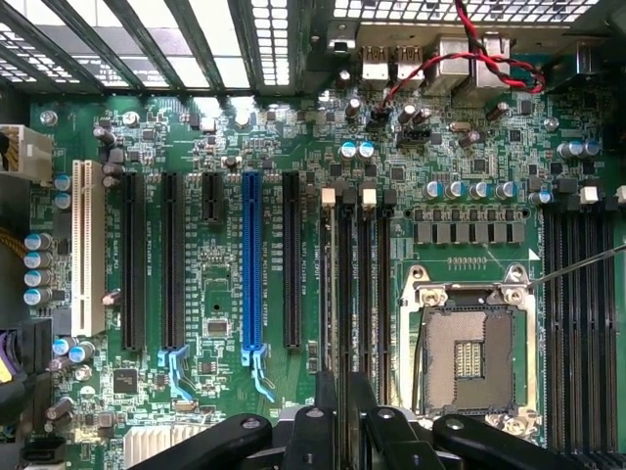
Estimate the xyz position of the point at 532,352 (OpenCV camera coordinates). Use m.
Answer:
(0.122, 0.063, 0.211)

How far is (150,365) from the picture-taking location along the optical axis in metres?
0.20

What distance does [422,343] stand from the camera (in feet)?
0.68

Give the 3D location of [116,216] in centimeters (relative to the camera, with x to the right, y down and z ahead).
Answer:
(-10.2, -1.2, 20.0)

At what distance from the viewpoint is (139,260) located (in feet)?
0.65

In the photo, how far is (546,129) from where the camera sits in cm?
21.4

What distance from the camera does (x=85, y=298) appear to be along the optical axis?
0.608 ft

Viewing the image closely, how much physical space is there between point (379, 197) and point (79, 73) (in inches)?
6.24

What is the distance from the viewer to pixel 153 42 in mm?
154

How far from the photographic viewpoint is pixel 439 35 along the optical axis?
7.15 inches

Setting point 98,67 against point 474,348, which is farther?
point 474,348

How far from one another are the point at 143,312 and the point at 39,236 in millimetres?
63

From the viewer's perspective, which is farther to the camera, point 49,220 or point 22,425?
point 49,220

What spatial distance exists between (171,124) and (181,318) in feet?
0.34

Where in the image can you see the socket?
(468, 347)

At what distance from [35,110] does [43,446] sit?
0.566 ft

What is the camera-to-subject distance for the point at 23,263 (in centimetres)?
19.9

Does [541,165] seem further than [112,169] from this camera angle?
Yes
